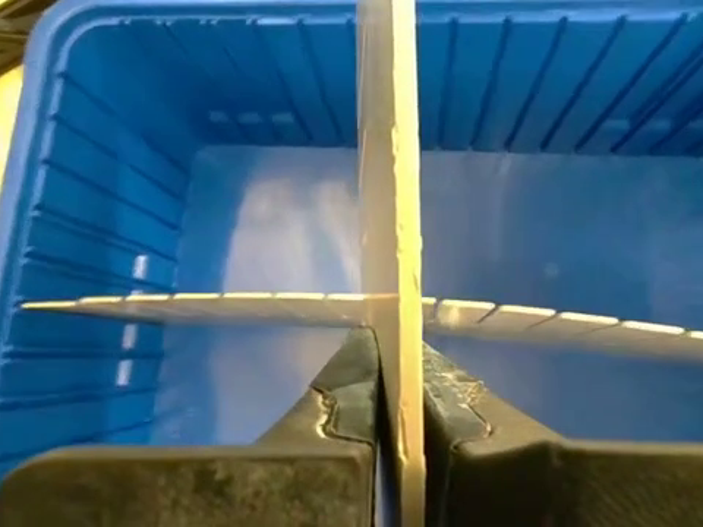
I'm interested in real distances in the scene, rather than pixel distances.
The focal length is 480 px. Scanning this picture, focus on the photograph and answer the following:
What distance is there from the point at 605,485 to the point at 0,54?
2.402ft

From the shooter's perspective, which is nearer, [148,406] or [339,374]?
[339,374]

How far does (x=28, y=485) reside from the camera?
3.4 cm

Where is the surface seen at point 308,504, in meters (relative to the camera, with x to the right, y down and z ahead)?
(-0.003, 0.018, 0.035)

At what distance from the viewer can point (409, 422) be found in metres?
0.068

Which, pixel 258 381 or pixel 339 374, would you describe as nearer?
pixel 339 374

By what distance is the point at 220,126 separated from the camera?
42.2 cm

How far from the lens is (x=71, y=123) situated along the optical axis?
0.314 m

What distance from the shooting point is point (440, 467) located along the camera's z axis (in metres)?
0.064

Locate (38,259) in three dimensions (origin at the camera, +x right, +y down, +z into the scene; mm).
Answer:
(-201, -2, 296)

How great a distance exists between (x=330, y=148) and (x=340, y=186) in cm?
3.9

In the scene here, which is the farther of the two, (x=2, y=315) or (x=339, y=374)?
(x=2, y=315)

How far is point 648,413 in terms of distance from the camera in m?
0.369

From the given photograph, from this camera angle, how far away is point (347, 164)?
1.417 feet

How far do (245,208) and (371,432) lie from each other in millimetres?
393

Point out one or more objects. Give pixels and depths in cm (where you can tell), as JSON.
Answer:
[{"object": "divider sheet", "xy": [387, 330]}, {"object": "bin", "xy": [81, 220], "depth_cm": 32.9}]

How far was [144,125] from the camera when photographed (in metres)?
0.381
